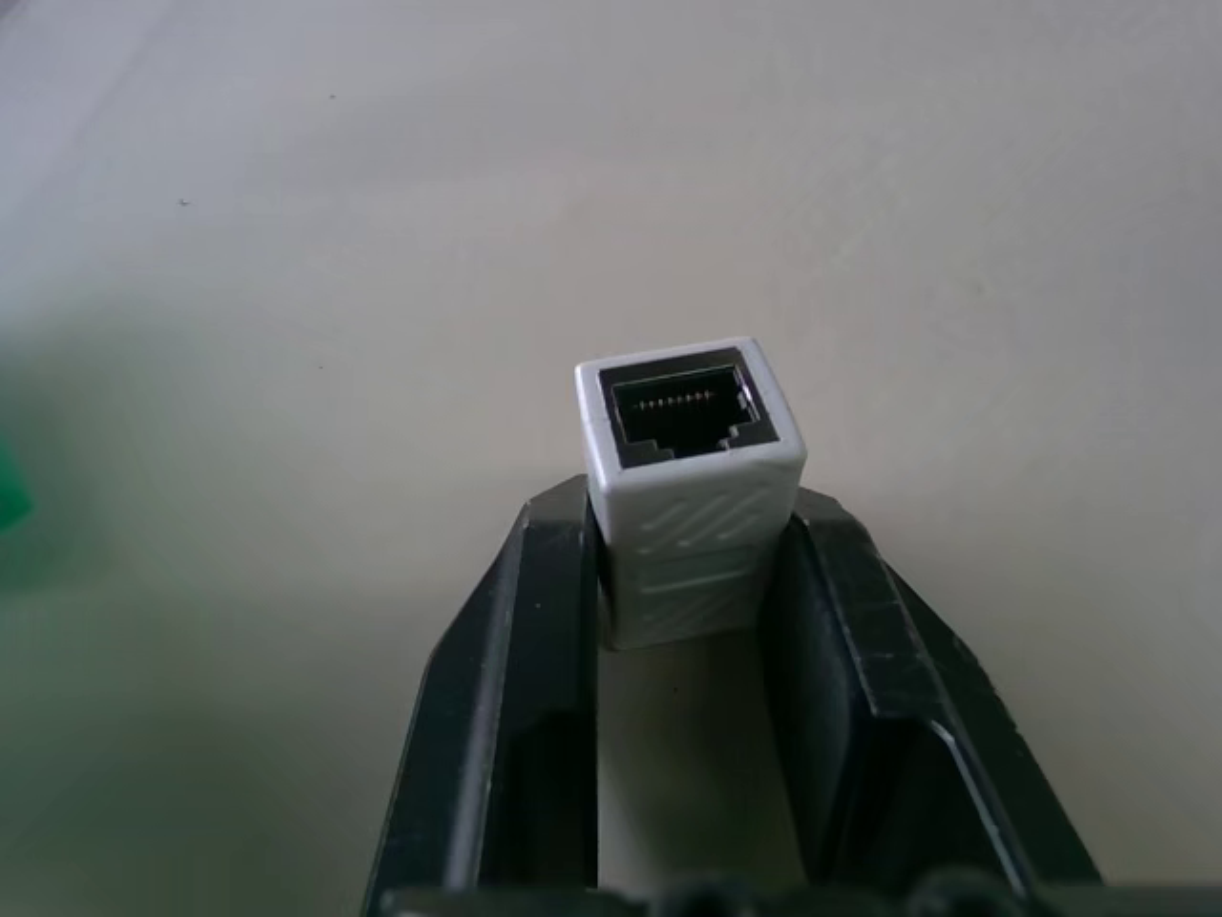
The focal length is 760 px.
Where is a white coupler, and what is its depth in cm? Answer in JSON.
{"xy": [688, 461], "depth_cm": 7.3}
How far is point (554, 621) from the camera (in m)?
0.07
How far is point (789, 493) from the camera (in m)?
0.07
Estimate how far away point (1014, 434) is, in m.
0.11
